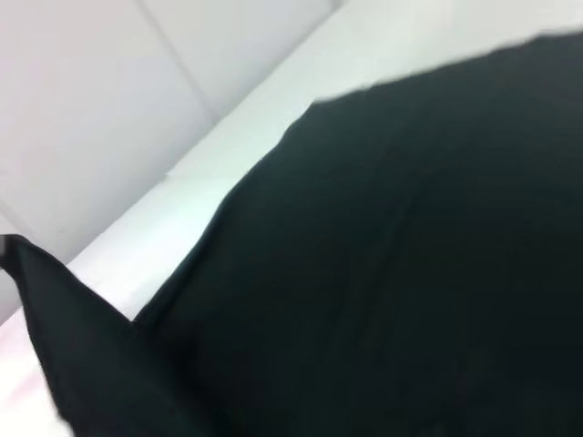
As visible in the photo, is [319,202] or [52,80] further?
[52,80]

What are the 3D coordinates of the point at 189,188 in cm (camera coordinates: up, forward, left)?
(4.9, 85.1, 16.5)

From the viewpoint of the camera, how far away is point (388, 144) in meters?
0.605

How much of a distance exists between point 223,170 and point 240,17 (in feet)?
1.412

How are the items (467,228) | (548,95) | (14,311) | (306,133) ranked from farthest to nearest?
1. (14,311)
2. (306,133)
3. (548,95)
4. (467,228)

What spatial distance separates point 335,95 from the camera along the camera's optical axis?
0.830m

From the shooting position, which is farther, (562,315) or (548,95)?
(548,95)

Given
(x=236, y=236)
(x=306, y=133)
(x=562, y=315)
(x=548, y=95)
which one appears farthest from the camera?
(x=306, y=133)

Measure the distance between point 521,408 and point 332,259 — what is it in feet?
0.727

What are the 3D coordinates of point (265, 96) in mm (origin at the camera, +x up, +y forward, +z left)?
(231, 1026, 59)

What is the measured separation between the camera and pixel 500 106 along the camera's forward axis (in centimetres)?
54.6

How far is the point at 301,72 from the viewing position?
1029 millimetres

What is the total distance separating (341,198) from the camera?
0.562 m

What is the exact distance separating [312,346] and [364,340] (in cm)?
4.3

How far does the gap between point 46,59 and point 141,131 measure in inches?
7.45

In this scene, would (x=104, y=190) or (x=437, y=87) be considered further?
(x=104, y=190)

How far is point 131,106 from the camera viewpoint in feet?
3.244

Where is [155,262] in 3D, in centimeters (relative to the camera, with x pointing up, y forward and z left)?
(-5.4, 69.7, 17.9)

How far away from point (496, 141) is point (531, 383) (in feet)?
0.859

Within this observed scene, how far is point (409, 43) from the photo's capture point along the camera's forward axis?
0.836 meters

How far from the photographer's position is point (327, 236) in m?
0.519

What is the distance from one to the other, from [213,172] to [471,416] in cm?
61.9

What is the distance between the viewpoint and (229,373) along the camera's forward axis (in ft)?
1.446
